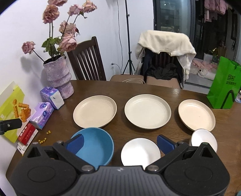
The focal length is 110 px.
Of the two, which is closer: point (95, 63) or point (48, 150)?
point (48, 150)

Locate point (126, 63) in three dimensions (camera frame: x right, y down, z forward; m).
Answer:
(0.090, -0.743, 1.721)

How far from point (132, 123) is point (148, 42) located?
3.327 feet

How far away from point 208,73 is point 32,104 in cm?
319.4

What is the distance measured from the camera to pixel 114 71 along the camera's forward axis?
5.555 feet

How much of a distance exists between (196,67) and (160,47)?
6.950 feet

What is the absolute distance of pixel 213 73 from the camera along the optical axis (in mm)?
2033

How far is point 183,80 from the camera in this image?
124.0 centimetres

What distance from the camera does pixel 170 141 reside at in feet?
0.336

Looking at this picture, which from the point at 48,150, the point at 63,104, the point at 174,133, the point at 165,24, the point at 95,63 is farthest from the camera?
the point at 165,24

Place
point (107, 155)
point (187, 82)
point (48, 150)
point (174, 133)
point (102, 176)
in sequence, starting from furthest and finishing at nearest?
point (187, 82)
point (174, 133)
point (107, 155)
point (48, 150)
point (102, 176)

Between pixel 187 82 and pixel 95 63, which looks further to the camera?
pixel 187 82

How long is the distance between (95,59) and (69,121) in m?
0.800

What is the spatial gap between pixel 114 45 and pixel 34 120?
1587 mm

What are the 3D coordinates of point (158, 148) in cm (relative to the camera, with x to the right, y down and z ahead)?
(11.3, 12.0, 30.8)

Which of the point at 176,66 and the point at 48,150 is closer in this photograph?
the point at 48,150

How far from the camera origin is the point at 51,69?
0.464 meters

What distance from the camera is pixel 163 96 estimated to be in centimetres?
57.4

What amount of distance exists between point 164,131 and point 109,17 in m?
1.596

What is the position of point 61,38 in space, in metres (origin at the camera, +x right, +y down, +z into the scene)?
(-0.242, -0.286, 0.344)

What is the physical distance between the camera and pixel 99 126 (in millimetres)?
459

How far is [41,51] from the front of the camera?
1.554ft

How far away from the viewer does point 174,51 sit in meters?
1.040
